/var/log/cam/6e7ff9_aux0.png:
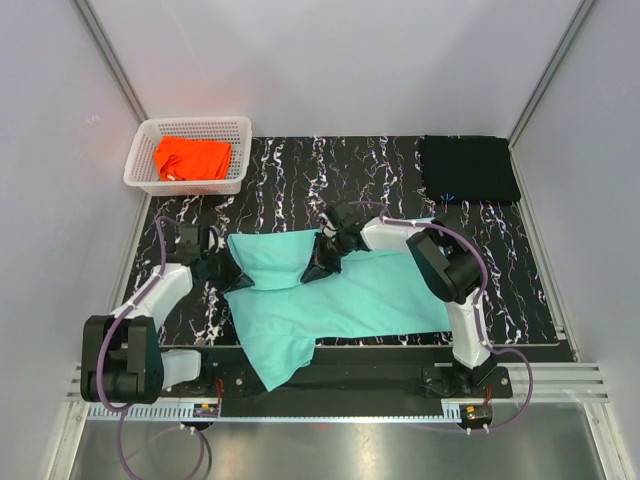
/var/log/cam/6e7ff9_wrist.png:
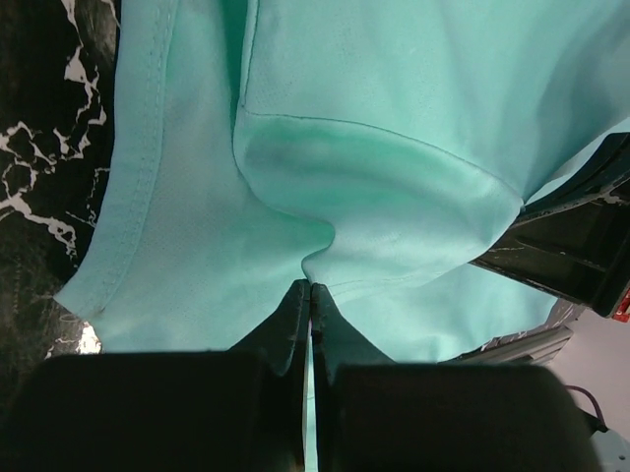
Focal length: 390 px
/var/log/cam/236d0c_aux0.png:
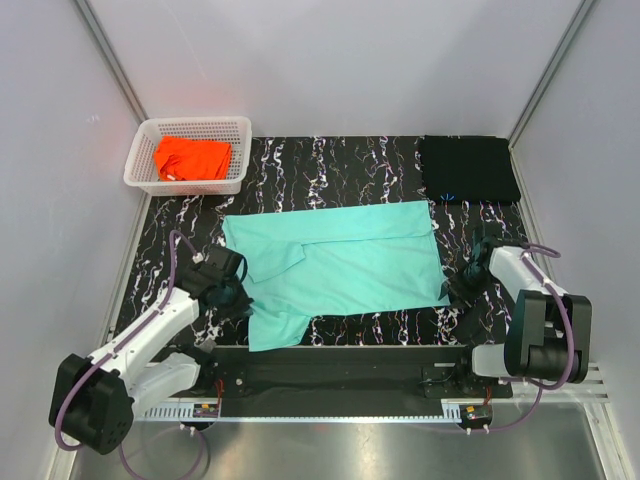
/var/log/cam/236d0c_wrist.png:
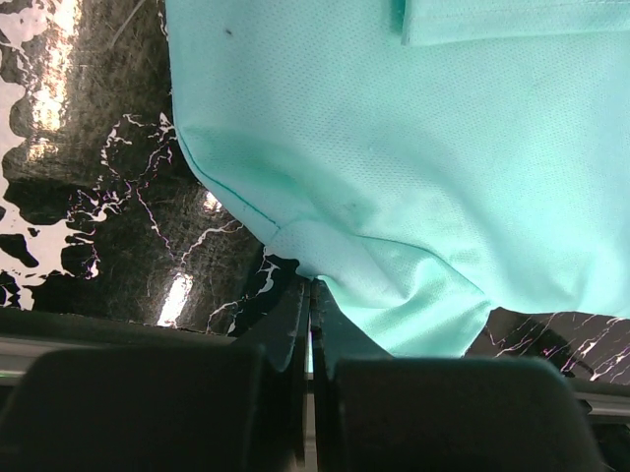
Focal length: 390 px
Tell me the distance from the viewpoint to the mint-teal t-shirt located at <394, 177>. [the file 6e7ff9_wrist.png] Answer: 18.6 cm
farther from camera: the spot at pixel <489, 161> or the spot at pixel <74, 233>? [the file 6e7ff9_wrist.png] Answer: the spot at pixel <489, 161>
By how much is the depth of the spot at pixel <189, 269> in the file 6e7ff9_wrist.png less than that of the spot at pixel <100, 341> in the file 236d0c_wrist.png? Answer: 3.5 cm
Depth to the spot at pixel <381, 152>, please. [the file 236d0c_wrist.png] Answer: 15.7 cm
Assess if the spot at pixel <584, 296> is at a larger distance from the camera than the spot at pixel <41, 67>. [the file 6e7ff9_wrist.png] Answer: yes
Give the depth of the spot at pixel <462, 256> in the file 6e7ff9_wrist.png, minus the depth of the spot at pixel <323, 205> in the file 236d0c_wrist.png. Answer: 5.6 cm
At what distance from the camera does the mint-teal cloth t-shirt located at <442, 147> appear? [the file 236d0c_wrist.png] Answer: 16.8 cm
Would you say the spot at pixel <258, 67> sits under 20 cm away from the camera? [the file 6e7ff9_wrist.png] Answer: yes
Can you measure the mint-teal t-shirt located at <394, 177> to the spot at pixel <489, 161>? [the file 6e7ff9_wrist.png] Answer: 7.7 cm
